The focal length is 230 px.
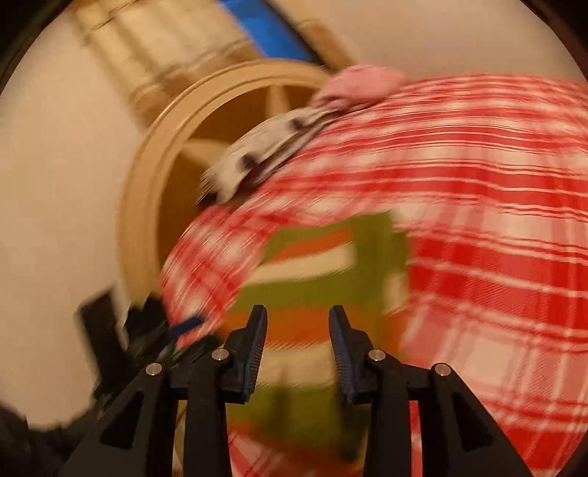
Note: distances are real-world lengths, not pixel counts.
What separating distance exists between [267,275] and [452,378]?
9.90 inches

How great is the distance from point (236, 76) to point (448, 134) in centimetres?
102.9

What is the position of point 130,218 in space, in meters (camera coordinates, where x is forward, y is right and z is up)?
(0.744, -0.685, 0.137)

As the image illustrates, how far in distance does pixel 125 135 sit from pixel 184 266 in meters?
0.713

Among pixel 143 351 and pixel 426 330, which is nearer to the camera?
pixel 426 330

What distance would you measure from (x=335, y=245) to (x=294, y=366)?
14.3cm

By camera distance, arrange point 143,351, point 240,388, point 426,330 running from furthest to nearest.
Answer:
point 143,351, point 426,330, point 240,388

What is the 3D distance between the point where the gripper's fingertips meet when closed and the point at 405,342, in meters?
0.114

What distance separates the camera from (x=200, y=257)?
1.930 feet

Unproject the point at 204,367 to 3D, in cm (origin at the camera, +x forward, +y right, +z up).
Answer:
(6.8, -3.3, -4.1)

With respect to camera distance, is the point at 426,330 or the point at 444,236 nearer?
the point at 426,330

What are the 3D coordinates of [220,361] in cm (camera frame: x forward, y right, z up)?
(7.2, -2.7, -4.0)

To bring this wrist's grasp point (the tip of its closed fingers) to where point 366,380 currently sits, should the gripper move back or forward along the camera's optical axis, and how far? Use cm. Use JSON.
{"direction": "back", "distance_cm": 6.3}

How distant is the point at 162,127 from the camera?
737 millimetres

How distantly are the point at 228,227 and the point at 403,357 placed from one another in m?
0.545

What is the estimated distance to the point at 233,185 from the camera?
0.634m

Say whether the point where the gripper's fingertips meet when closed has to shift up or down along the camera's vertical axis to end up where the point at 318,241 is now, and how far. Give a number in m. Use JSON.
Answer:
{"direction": "up", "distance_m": 0.049}

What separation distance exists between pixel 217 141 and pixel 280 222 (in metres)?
0.715

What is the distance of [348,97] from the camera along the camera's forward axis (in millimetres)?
820

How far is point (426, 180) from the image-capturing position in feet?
0.979

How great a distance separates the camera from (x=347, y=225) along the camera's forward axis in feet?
0.899

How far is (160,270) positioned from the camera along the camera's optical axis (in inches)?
33.74

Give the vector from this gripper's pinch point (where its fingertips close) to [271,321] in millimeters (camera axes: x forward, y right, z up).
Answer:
(96, -27, -35)

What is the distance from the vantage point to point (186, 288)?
0.525 m

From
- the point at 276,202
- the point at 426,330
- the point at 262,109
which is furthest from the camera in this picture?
the point at 262,109

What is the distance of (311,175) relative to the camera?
55.2 centimetres

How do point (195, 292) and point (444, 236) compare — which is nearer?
point (444, 236)
